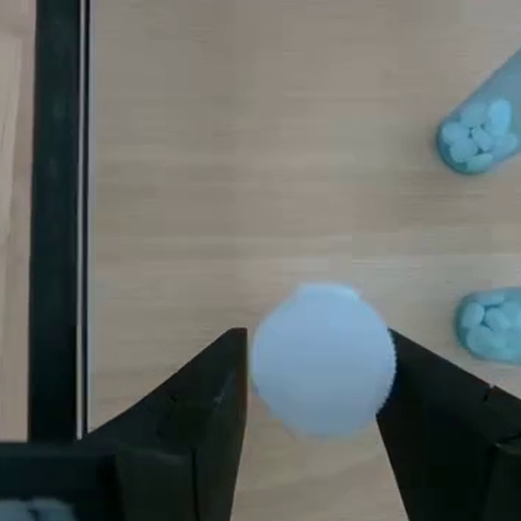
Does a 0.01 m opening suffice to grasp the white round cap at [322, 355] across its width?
nope
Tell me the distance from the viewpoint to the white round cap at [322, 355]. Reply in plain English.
I'd estimate 0.082 m.
